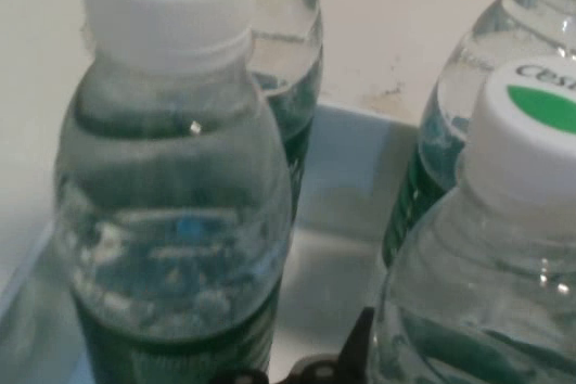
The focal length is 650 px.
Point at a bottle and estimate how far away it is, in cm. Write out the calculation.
Location: (173, 230)
Edges: (55, 197), (290, 197)
Size in the image = 290 - 55 = 235 px
Real size ≈ 5.6 cm
Depth = focal length * real size / size in the image = 650 * 5.6 / 235 = 15.5 cm
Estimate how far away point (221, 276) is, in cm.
16.0
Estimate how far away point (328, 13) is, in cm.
48.1
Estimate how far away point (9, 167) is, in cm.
32.7
